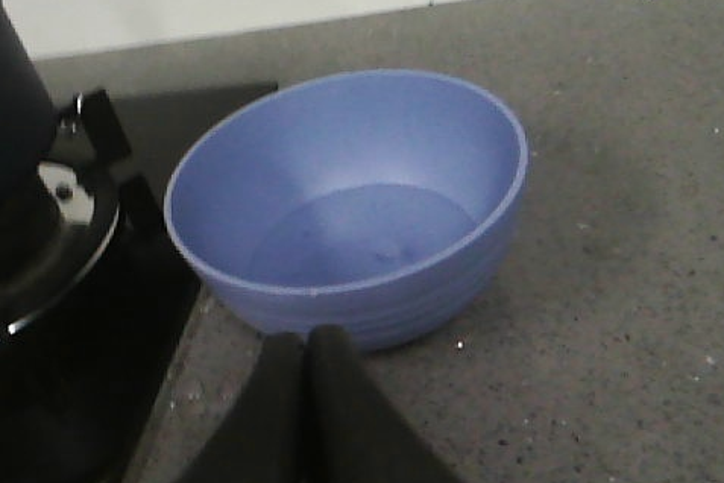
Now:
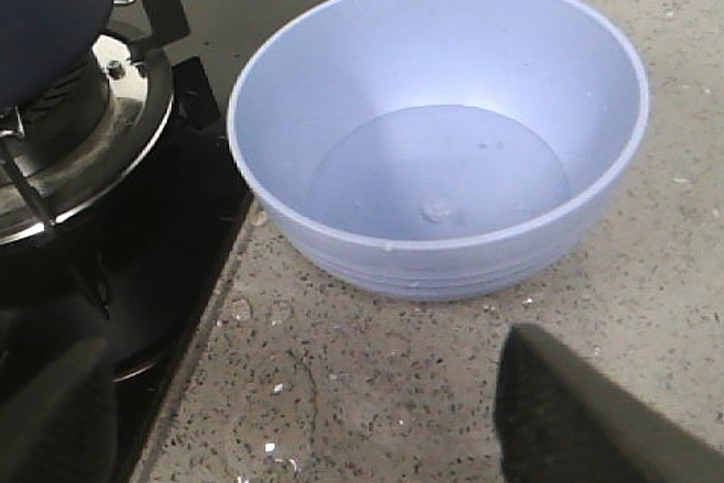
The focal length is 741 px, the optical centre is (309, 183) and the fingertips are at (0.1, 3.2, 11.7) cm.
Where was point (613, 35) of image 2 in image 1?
[492, 103]
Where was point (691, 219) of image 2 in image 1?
[595, 257]
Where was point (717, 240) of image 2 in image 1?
[620, 272]
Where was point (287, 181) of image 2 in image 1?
[228, 263]
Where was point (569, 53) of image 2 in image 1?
[463, 125]
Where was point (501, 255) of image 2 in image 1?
[416, 290]
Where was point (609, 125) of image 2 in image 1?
[505, 179]
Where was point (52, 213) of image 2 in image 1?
[6, 322]
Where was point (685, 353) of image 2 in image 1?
[603, 372]
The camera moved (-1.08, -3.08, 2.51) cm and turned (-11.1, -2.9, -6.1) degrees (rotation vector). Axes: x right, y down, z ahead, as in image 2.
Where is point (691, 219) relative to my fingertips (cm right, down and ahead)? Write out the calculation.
Match in image 1: (595, 257)
Lens distortion: small
Corrected for the turn = (595, 257) rotated by (11.1, 2.9, 6.1) degrees = (636, 146)
Disparity in y = 146 - 219 = -73 px
Pixels from centre = 146 - 183 = -37 px
Depth = (focal length · move down - pixels from centre · move ahead) / disparity = (741 · (-3.08) - (-37) · 2.51) / (-73) = (-2282.28 - (-92.87)) / (-73) = -2189.41 / (-73) = 30.0 cm
Right of the camera ≈ 15.3 cm
Down from the camera ≈ 1.4 cm
From the fingertips = (right, down, depth) - fingertips = (15.3, 1.4, 30.0) - (0.1, 3.2, 11.7) = (15.2, -1.8, 18.3) cm
Would the fingertips close on that exact spot? no
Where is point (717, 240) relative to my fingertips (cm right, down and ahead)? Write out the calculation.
Match in image 1: (620, 272)
Lens distortion: small
Corrected for the turn = (620, 272) rotated by (11.1, 2.9, 6.1) degrees = (658, 164)
Disparity in y = 164 - 240 = -76 px
Pixels from centre = 164 - 183 = -19 px
Depth = (focal length · move down - pixels from centre · move ahead) / disparity = (741 · (-3.08) - (-19) · 2.51) / (-76) = (-2282.28 - (-47.69)) / (-76) = -2234.59 / (-76) = 29.4 cm
Right of the camera ≈ 16.0 cm
Down from the camera ≈ 2.2 cm
From the fingertips = (right, down, depth) - fingertips = (16.0, 2.2, 29.4) - (0.1, 3.2, 11.7) = (15.9, -1.0, 17.7) cm
Would the fingertips close on that exact spot? no
